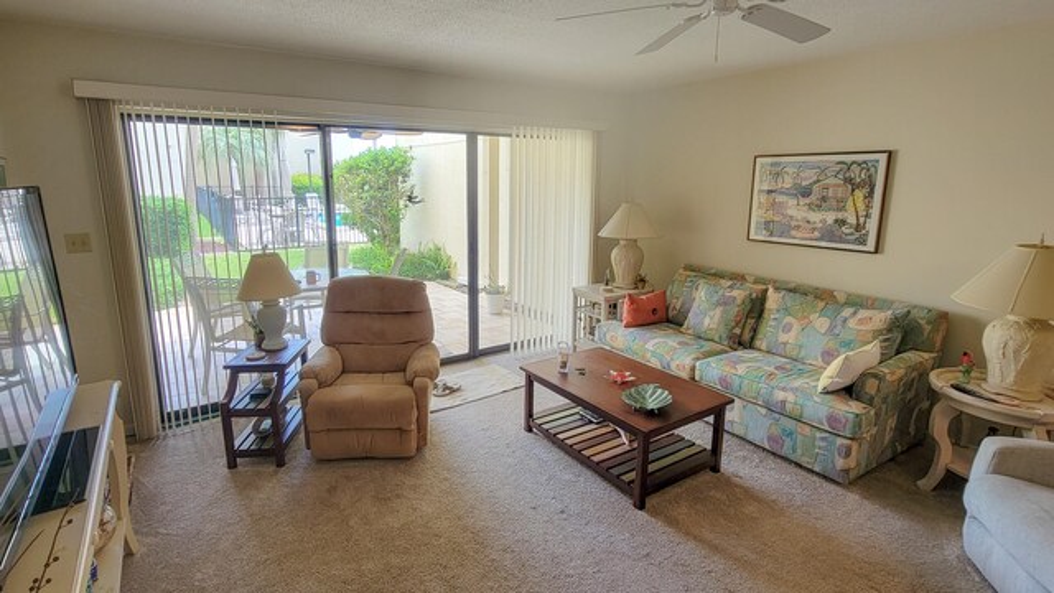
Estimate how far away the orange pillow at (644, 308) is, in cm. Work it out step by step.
Endpoints: (621, 308), (667, 309)
Actual size ≈ 35.6 cm
Size in pixels = √((667 − 621)² + (309 − 308)²) = 46 px
Focal length ≈ 530 px
Depth = focal length × actual size ÷ size in pixels = 530 × 35.6 ÷ 46 = 410.2 cm
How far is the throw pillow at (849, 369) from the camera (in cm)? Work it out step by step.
Endpoints: (817, 391), (880, 343)
Actual size ≈ 41.6 cm
Size in pixels = √((880 − 817)² + (391 − 343)²) = 79 px
Depth = focal length × actual size ÷ size in pixels = 530 × 41.6 ÷ 79 = 279.1 cm
